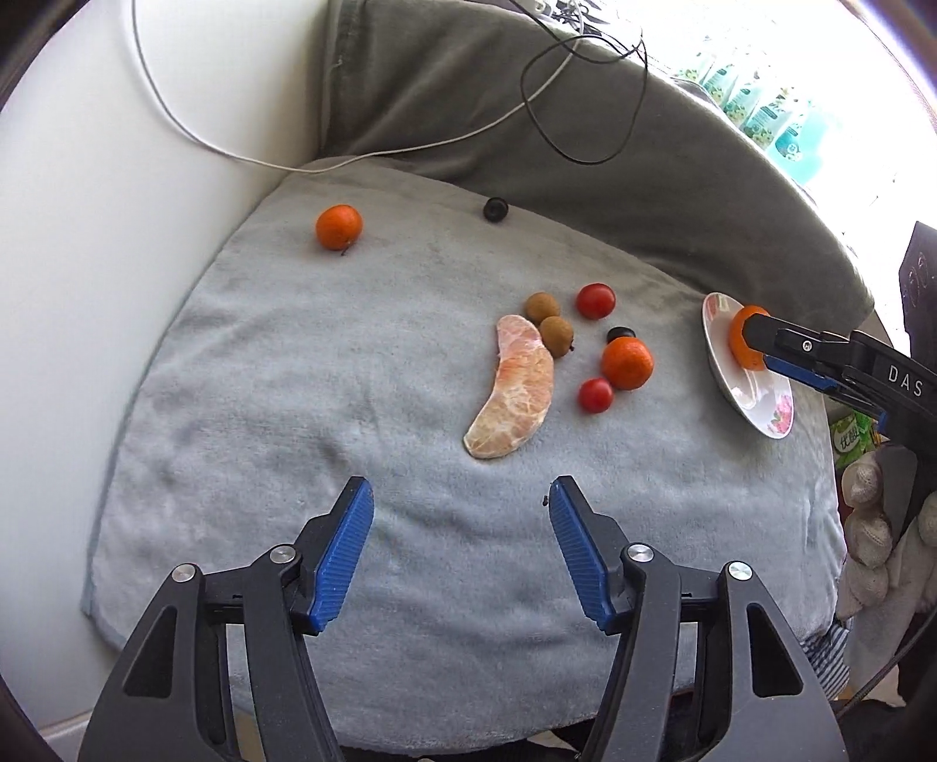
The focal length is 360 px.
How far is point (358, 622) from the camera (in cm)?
15.8
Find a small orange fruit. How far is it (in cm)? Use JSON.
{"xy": [339, 225], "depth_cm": 24.2}
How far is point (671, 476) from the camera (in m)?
0.246
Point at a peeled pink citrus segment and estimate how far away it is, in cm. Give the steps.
Location: (515, 408)
Opposite edges: (493, 385), (550, 402)
Size in pixels = √((550 − 493)² + (402 − 385)²) = 59 px
Real size ≈ 3.7 cm
Distance from the camera = focal length × real size ÷ size in pixels = 360 × 3.7 ÷ 59 = 22.6 cm
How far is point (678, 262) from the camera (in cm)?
37.4
